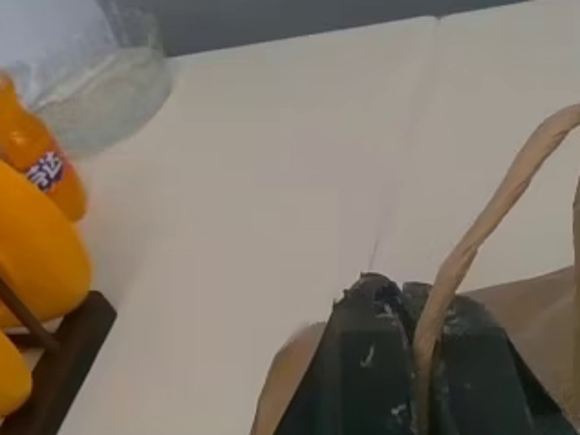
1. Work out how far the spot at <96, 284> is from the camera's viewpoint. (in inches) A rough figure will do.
It's roughly 20 in from the lens.
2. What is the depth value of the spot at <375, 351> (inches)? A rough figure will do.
Its depth is about 3 in.
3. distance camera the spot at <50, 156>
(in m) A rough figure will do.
The depth is 0.54 m.
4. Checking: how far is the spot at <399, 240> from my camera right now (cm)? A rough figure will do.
43 cm, roughly.
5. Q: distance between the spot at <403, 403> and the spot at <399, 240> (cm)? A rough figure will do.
Around 37 cm.
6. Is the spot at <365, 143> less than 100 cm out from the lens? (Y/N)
Y.
